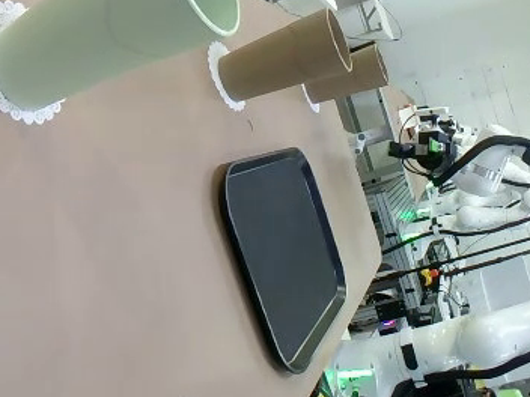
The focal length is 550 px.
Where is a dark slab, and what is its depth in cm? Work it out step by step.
Position in the image: (279, 254)
Edge pixels: (254, 158), (317, 346)
Apparent span = √((317 - 254)² + (346 - 158)²) = 198 px
Real span ≈ 27.8 cm
Distance from the camera = focal length × real span / apparent span = 550 × 27.8 / 198 = 77.2 cm
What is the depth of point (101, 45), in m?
0.282
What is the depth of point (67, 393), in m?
0.300
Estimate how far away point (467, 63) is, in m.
5.008
